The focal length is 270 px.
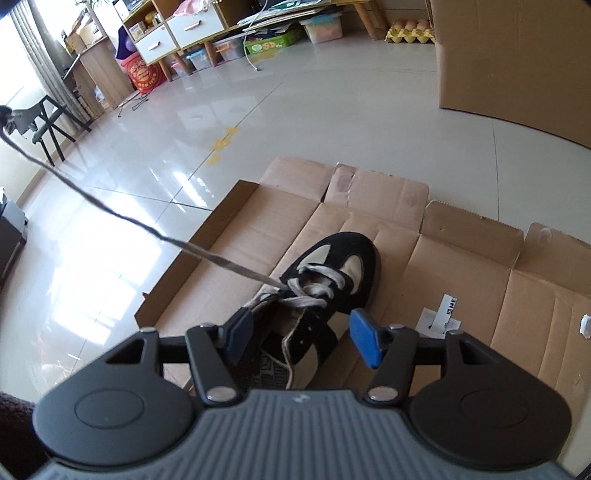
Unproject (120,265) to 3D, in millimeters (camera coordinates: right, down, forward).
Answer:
(-386, 39, 485)

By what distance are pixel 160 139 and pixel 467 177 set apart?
907mm

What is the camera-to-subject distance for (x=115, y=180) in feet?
2.474

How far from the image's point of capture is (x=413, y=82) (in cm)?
56.4

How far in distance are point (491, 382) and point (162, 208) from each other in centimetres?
62.2

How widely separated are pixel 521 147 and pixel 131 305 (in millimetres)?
764

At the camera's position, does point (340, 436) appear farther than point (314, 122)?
No

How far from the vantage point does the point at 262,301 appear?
237 millimetres

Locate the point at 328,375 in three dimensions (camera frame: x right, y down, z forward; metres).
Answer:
(0.025, 0.136, 0.268)

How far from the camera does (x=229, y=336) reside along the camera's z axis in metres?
0.101

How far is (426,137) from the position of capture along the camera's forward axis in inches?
17.10

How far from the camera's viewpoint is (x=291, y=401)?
0.171 feet

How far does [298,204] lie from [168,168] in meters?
0.440

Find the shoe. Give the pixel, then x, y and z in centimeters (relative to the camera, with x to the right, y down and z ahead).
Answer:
(325,280), at (2.0, 3.2, 26.3)

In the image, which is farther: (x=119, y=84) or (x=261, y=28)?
(x=119, y=84)

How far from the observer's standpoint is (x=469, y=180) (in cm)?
35.8

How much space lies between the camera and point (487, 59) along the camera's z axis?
1.044ft
